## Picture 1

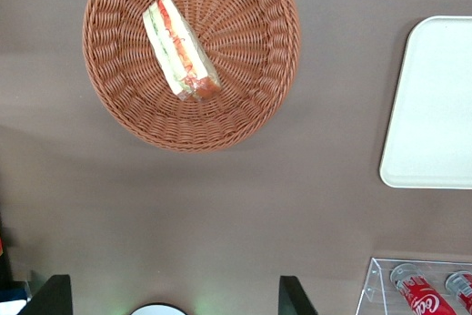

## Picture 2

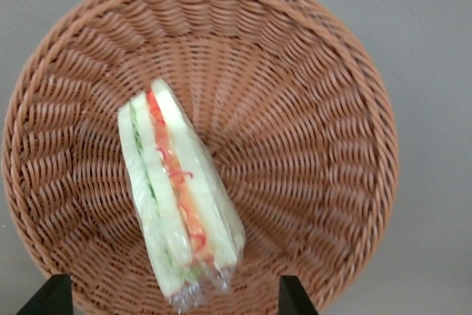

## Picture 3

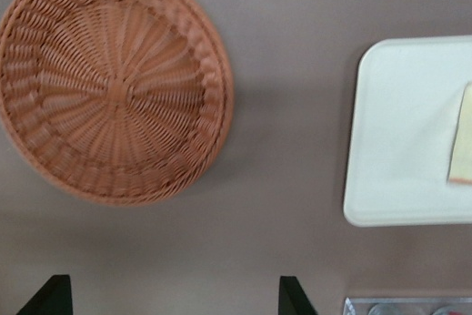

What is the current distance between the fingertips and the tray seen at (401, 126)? Around 44.1 cm.
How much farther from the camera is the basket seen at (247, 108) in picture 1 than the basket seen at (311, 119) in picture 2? 23.7 cm.
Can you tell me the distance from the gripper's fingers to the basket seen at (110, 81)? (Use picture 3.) Around 35.4 cm.
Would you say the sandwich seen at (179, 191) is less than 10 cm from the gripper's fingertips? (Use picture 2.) Yes.
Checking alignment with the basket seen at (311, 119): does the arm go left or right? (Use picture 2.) Right.
